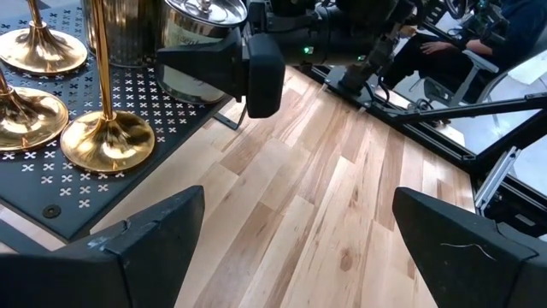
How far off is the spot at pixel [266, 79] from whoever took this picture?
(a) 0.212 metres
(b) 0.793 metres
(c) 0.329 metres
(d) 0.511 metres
a

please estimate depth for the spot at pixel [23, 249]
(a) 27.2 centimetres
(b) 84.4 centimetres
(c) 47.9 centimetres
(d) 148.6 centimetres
a

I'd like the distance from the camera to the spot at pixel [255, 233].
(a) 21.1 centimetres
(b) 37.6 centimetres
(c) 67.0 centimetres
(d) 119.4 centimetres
b

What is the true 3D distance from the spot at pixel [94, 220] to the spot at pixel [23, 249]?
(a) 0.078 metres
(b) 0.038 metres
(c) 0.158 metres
c

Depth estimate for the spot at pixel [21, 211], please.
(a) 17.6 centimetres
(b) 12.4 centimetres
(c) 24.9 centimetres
a

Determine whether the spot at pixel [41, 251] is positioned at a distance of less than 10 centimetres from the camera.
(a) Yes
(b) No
b

